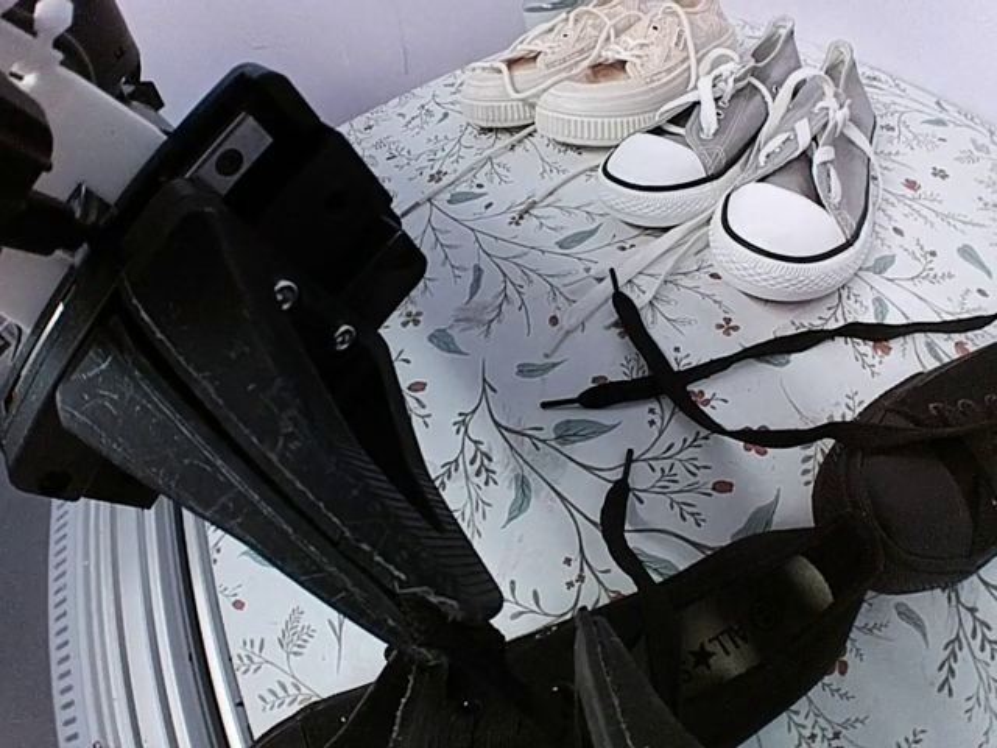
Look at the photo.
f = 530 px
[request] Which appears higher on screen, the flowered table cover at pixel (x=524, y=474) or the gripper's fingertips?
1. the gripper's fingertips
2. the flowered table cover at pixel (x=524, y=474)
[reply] 2
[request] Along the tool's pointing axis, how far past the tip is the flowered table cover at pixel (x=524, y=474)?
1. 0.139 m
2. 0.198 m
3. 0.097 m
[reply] 1
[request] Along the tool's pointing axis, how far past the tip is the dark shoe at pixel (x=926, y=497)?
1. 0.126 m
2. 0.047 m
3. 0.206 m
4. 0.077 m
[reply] 2
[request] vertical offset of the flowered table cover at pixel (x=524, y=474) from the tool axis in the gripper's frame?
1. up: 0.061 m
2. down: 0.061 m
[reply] 2
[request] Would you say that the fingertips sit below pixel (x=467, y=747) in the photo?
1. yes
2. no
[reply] 2
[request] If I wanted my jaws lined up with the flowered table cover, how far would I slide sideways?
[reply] right: 0.010 m
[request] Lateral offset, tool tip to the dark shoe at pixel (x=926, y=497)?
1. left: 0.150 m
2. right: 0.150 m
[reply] 2
